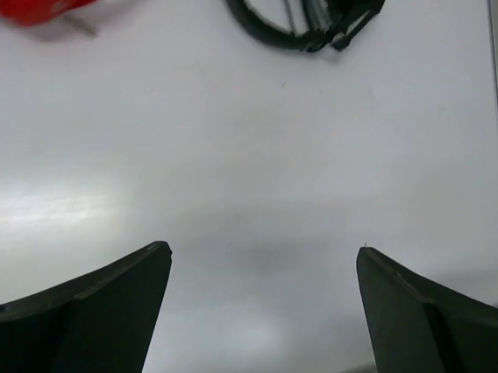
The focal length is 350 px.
the black headband depth along approach from the jaw tips (centimeters): 33.2
the red headphones depth along approach from the jaw tips (centimeters): 21.8
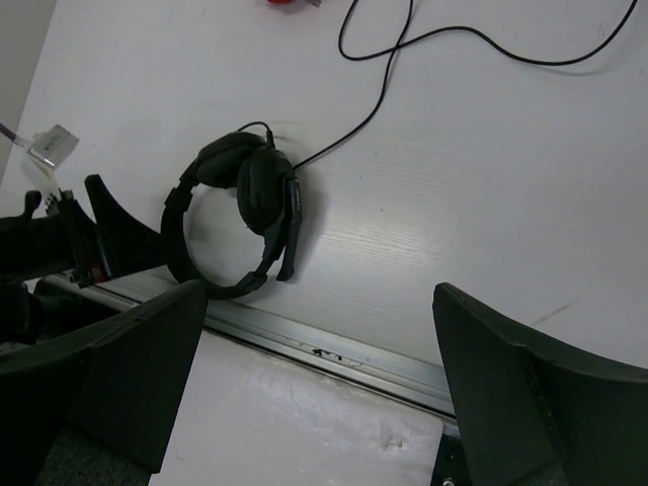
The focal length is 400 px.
the black headset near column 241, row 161 depth along approach from the jaw tips (centimeters): 25.2
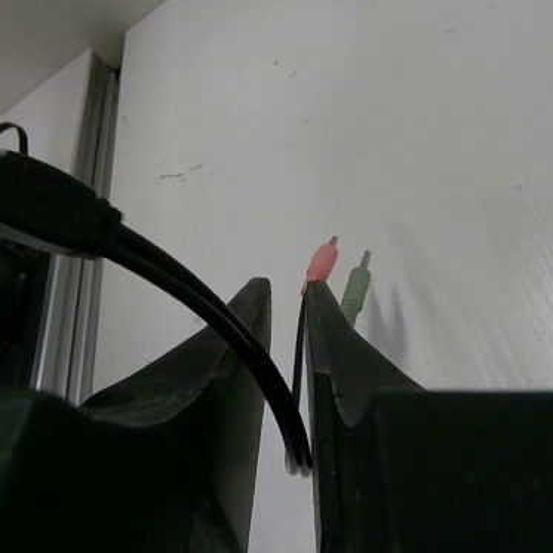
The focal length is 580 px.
the pink plug depth along approach from the jaw tips (centimeters): 8.4
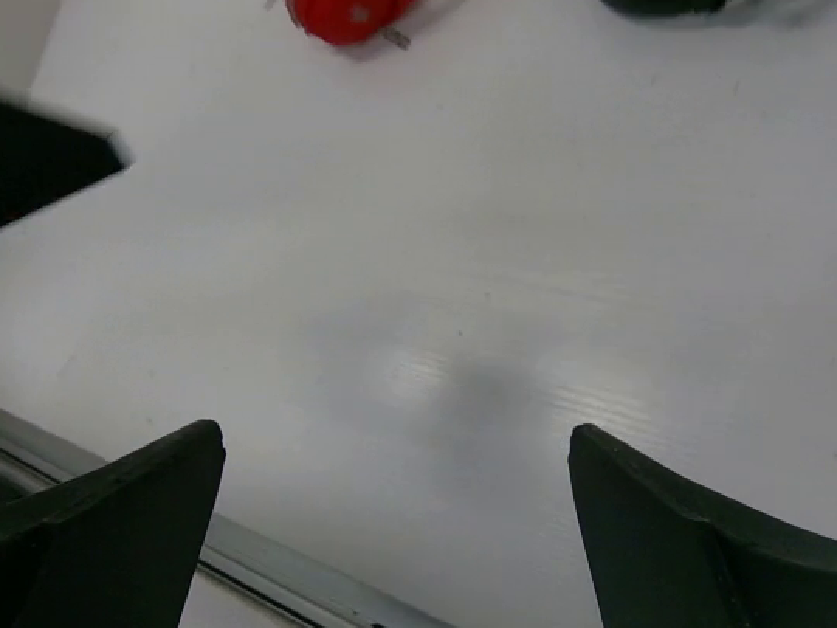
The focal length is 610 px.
the red headphones depth along approach from the jaw tips (centimeters): 39.2
